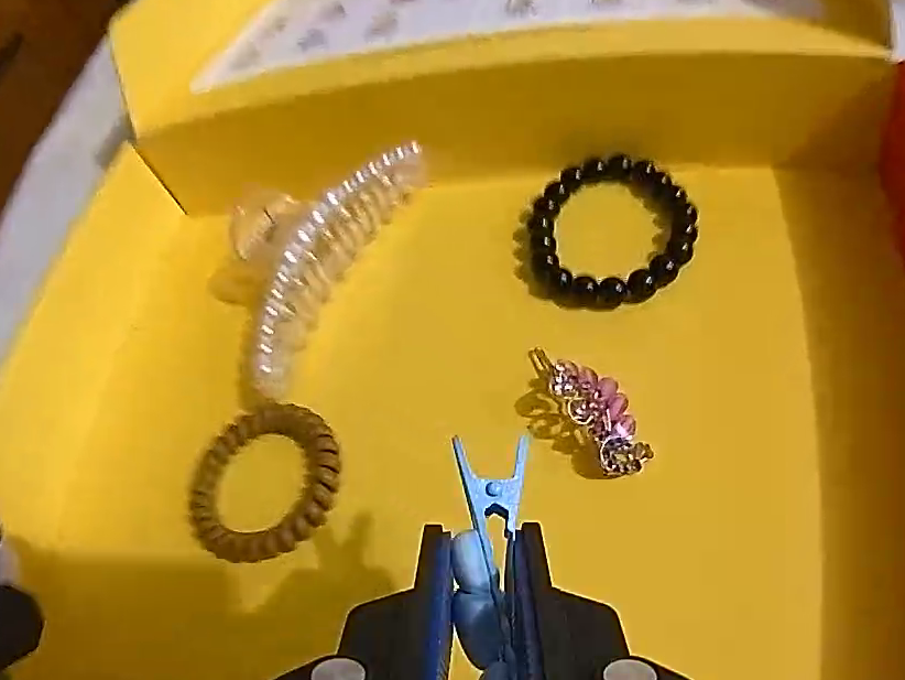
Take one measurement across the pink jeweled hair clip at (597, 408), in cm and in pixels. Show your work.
Real size ≈ 3.9 cm
Endpoints: (565, 360), (639, 470)
Size in the image = √((639 − 565)² + (470 − 360)²) = 133 px
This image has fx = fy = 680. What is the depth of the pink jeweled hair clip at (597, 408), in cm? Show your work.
Depth = focal length × real size / size in the image = 680 × 3.9 / 133 = 19.9 cm
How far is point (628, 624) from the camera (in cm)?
16.7
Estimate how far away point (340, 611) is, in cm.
18.9
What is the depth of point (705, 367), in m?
0.199
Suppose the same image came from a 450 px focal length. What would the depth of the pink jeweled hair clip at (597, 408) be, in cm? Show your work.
Depth = focal length × real size / size in the image = 450 × 3.9 / 133 = 13.2 cm
